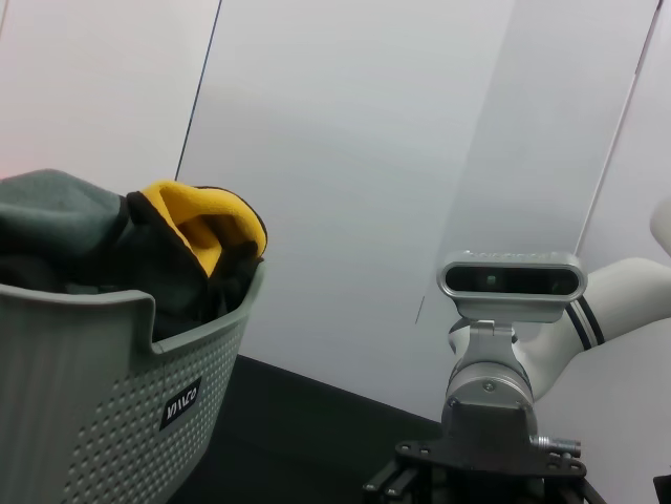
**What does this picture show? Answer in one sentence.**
It shows a white robot arm with a camera mounted on it, near a grey basket full of cloth items, in front of pale panels.

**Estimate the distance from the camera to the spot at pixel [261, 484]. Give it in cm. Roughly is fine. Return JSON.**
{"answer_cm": 56}

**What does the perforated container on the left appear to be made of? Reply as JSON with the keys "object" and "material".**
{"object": "perforated container", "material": "plastic"}

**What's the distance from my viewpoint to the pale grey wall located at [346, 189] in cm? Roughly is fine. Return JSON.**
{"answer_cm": 84}

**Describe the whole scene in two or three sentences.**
A grey basket with a pattern of small holes stands on the left, filled with dark and grey fabric and a piece with a bright yellow side. On the right is a white robot arm with a silver camera mounted near its dark gripper. Behind them are pale, smooth wall panels above a black surface.

